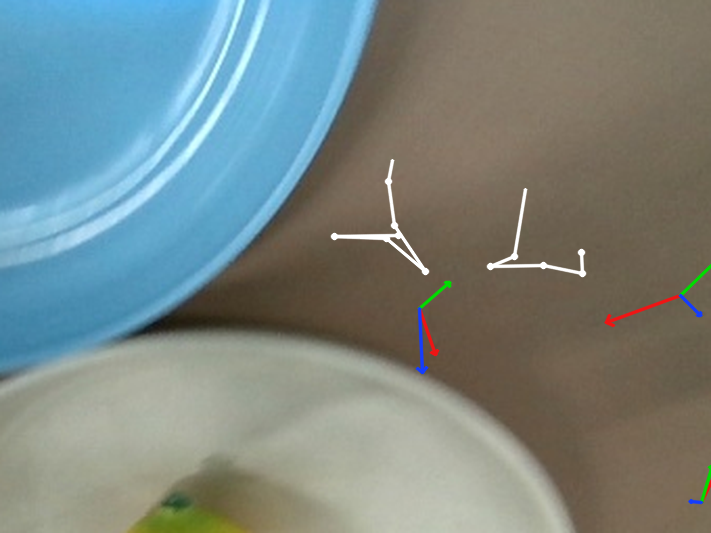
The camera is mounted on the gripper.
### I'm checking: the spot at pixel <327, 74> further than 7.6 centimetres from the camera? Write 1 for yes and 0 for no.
1

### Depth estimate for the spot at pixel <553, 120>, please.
~18.9 centimetres

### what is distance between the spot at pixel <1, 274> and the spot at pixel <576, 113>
~13.4 centimetres

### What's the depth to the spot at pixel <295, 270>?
~19.9 centimetres

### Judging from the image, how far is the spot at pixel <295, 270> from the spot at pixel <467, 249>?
~4.2 centimetres

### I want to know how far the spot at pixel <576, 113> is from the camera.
~18.9 centimetres

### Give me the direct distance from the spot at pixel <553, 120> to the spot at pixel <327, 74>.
~6.0 centimetres

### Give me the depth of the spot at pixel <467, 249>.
~20.2 centimetres

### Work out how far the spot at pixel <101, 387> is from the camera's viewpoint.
~19.2 centimetres

